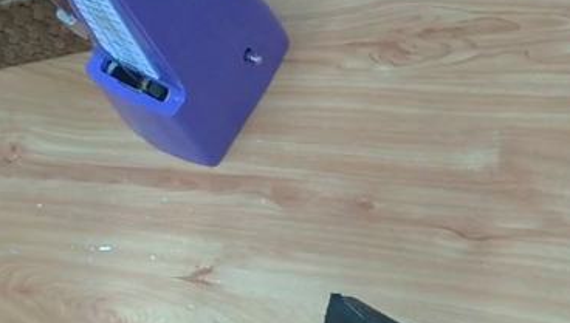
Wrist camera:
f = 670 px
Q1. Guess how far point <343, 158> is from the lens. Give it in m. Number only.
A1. 0.424

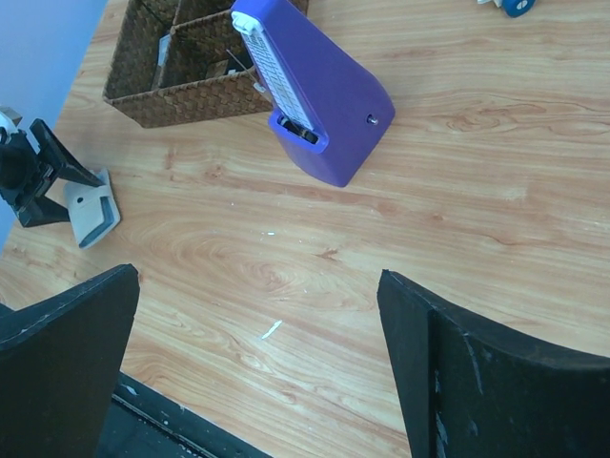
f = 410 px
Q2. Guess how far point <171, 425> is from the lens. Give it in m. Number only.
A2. 0.446

